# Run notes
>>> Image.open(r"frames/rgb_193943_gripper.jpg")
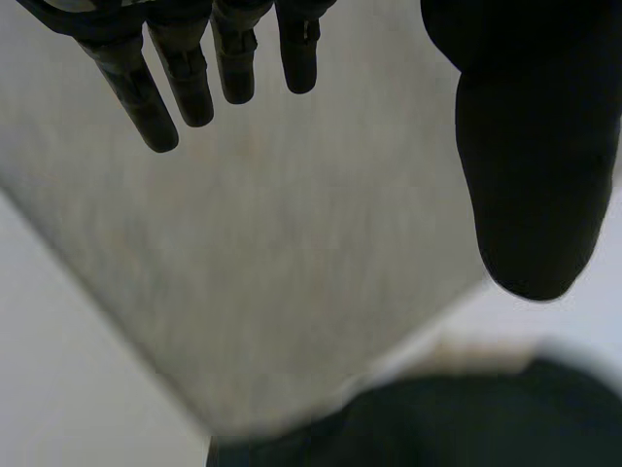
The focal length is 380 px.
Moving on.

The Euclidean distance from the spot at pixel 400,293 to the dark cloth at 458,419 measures two hundred ninety-three millimetres.
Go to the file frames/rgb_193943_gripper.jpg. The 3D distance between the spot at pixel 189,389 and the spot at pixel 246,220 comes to two hundred seventy-four millimetres.
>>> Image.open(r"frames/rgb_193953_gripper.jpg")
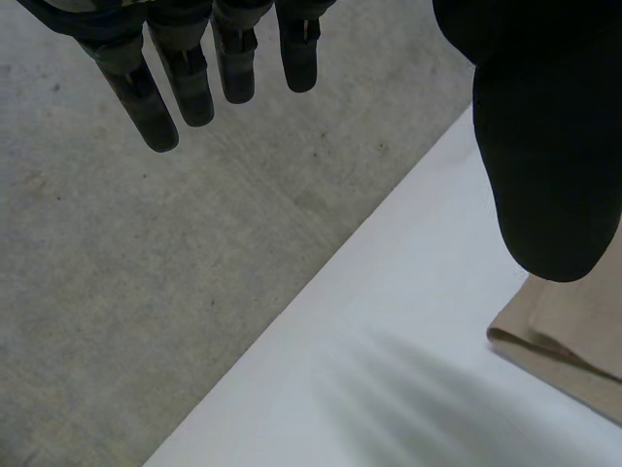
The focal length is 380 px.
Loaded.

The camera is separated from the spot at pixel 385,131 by seven hundred thirty-two millimetres.
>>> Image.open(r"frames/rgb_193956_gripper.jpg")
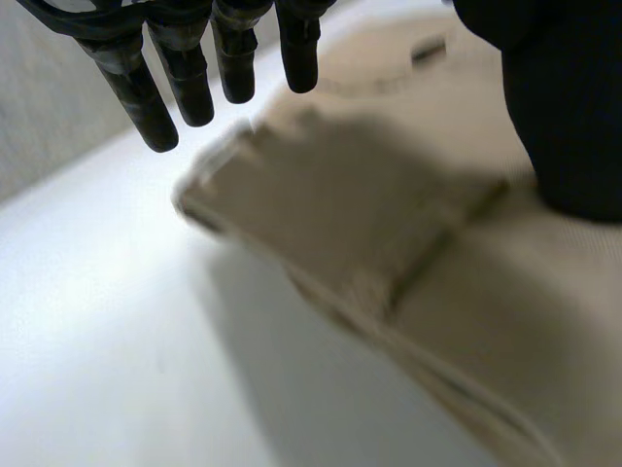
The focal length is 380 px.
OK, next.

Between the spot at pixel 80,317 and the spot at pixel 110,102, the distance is three hundred sixty-eight millimetres.
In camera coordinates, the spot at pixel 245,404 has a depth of two hundred seventy-two millimetres.
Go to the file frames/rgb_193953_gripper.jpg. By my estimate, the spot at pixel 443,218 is four hundred ninety-one millimetres from the camera.
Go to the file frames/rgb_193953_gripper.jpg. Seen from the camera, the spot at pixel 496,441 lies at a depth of two hundred thirty millimetres.
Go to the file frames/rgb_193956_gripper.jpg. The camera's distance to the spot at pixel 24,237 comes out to four hundred fifty-seven millimetres.
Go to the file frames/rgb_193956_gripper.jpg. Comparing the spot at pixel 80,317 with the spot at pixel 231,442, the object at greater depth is the spot at pixel 80,317.
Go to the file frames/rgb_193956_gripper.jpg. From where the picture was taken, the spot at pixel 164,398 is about two hundred eighty-eight millimetres away.
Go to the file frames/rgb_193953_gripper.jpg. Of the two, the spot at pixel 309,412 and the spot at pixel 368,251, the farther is the spot at pixel 368,251.
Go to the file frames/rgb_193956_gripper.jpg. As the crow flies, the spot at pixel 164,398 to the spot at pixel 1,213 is four hundred two millimetres.
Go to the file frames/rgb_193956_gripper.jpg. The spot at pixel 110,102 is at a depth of five hundred seventy-seven millimetres.
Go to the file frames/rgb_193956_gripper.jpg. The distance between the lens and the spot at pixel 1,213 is five hundred four millimetres.
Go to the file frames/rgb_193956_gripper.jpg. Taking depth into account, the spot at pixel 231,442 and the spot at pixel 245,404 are twenty-six millimetres apart.
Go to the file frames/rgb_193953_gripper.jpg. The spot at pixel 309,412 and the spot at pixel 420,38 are seven hundred thirteen millimetres apart.
